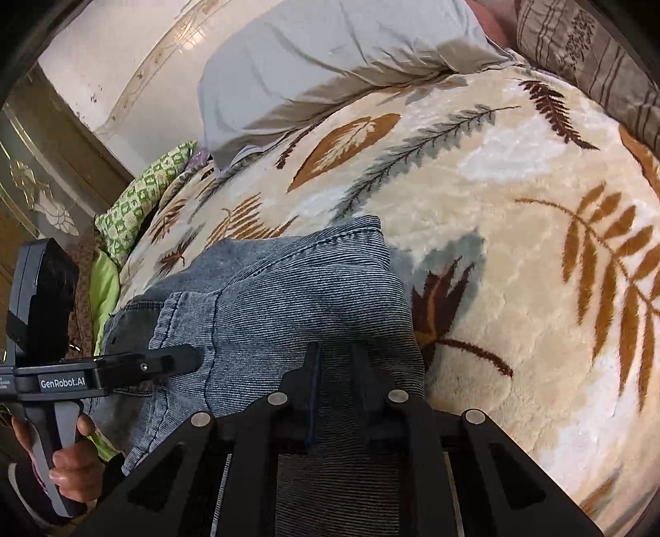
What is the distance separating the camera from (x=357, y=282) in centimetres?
12.0

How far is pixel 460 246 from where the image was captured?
0.13 metres

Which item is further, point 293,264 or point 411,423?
point 293,264

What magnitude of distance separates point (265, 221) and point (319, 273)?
0.16 metres

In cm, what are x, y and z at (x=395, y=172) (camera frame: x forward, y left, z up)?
(20.5, -5.4, 9.7)

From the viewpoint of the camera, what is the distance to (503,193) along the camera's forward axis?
134 mm

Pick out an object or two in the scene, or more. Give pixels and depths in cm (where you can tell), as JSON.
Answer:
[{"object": "grey pillow", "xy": [330, 62]}, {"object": "denim", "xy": [288, 289], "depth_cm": 13.3}, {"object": "green patterned cushion", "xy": [140, 206], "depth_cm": 55.5}]

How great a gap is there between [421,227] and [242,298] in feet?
0.40

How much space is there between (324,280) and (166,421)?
0.16 m

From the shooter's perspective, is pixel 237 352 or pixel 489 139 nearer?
pixel 237 352

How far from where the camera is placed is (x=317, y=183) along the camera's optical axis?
25.9 cm

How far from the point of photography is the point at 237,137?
0.40 metres

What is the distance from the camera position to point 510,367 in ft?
0.28

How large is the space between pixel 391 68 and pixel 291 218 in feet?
1.03

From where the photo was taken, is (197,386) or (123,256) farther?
(123,256)

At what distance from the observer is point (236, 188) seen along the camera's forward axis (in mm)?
382

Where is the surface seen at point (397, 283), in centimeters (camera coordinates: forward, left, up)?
(12.2, -3.1, 0.0)

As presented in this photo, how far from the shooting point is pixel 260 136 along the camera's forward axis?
16.18 inches
